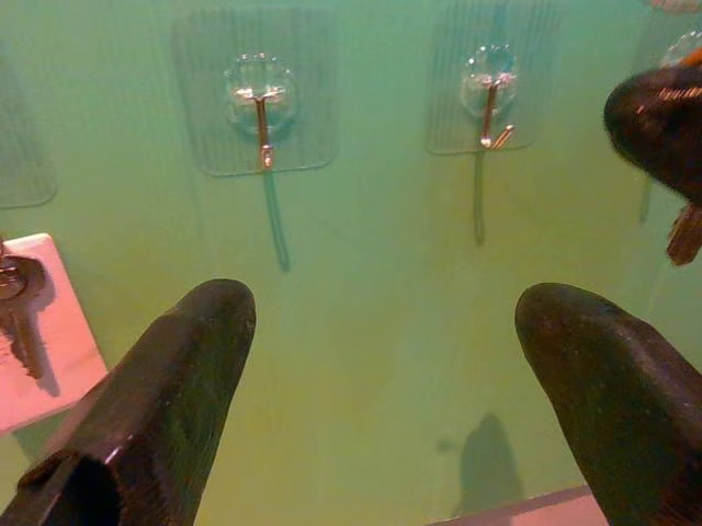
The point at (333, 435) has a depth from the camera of 26.4 cm.
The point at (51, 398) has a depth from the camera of 18.7 cm.
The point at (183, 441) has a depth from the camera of 6.5 cm.
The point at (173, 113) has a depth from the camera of 16.1 cm.
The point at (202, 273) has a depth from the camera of 19.4 cm.
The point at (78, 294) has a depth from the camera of 18.2 cm.
